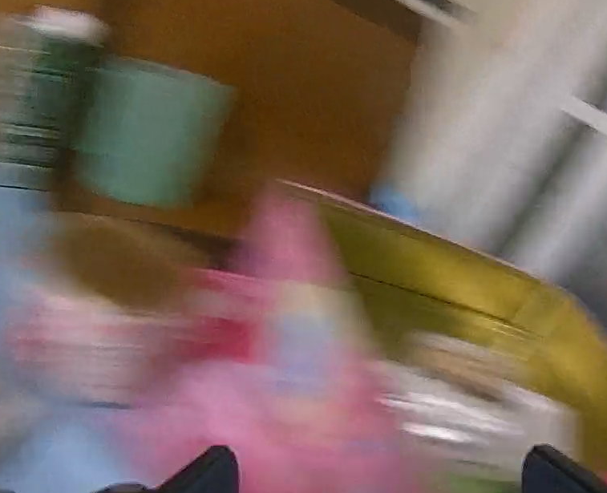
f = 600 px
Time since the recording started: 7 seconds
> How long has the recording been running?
The recording has been running for 7 seconds.
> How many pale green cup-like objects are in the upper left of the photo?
Just one
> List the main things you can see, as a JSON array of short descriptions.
["pale green cup-like object", "dark green and white object", "brown surface", "pink packaging or wrapper", "brown-topped pink and white object", "yellow container or bin", "white and brown item", "dark gripper tips"]
> From the camera, how far is the spot at pixel (504, 25)?
about 25.1 in
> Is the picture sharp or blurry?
The picture is very blurry, with strong motion blur across it.
